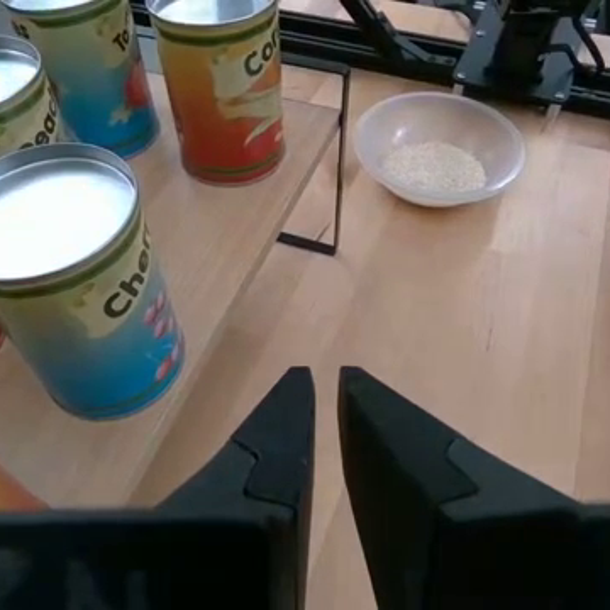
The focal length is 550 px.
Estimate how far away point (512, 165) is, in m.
0.505
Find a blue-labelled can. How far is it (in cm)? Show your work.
Position in the image: (44, 238)
Edge pixels: (6, 331), (145, 225)
Size in pixels = √((145 − 6)² + (331 − 225)²) = 175 px
Real size ≈ 6.0 cm
Distance = focal length × real size / size in pixels = 550 × 6.0 / 175 = 18.9 cm
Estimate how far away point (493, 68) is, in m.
0.628
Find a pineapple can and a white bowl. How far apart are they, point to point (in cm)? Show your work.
Pineapple can: pixel (217, 36), depth ≈ 26.4 cm
White bowl: pixel (412, 117), depth ≈ 56.1 cm
Difference across the image ≈ 17.7 cm
Depth difference = 56.1 − 26.4 = 29.7 cm
Straight-line distance = √(difference across the image² + depth difference²) = √(17.7² + 29.7²) = 34.6 cm
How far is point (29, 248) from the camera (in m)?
0.179
